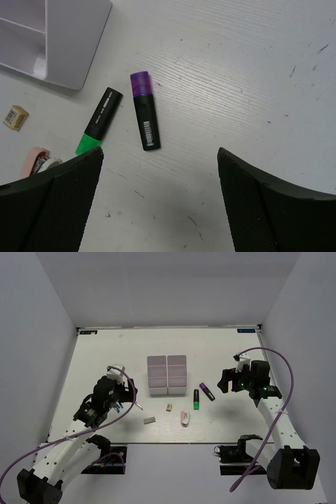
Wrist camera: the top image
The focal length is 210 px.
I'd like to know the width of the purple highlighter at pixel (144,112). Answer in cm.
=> 2.7 centimetres.
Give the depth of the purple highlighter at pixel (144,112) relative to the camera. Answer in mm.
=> 271 millimetres.
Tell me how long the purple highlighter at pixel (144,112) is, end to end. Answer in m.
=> 0.105 metres.
